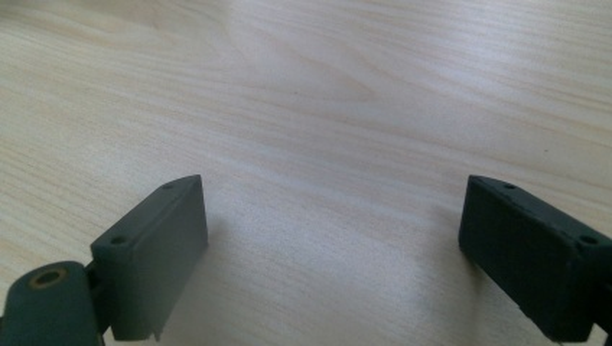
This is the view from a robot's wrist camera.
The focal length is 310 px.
Work out how far point (176, 250) is from point (540, 221). Give it in cm. Number only.

8

distance from camera to point (566, 188)? Give it in cm. Number only.

11

In this image, which is closer: point (223, 284) or point (332, 48)?

point (223, 284)

checking depth order, point (540, 221) or point (396, 118) nearer the camera?

point (540, 221)

